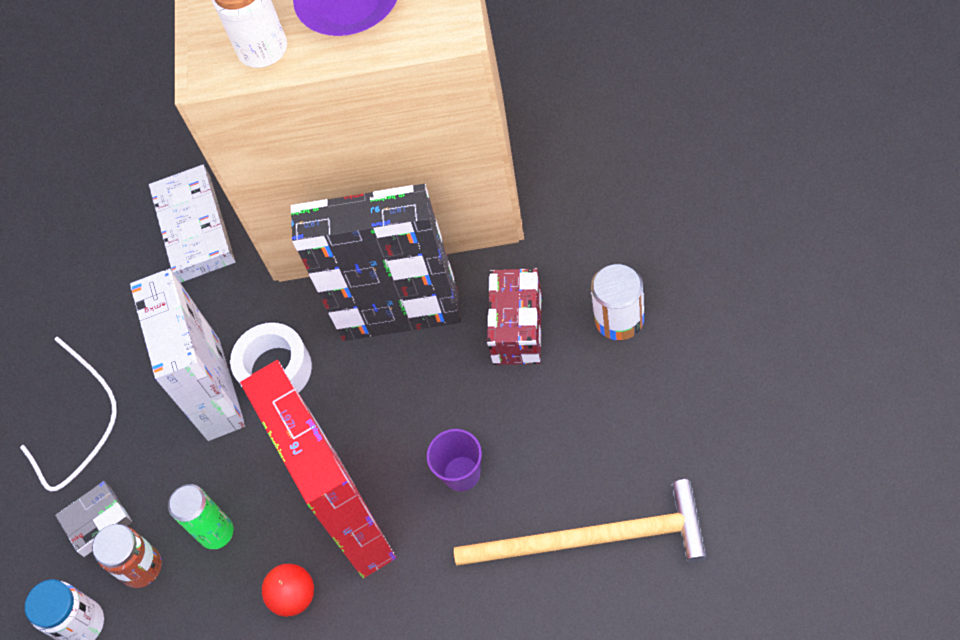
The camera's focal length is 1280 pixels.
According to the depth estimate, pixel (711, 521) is 177 cm from the camera.
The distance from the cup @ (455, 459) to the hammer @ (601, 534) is 24 cm.
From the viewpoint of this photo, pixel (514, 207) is 193 cm away.
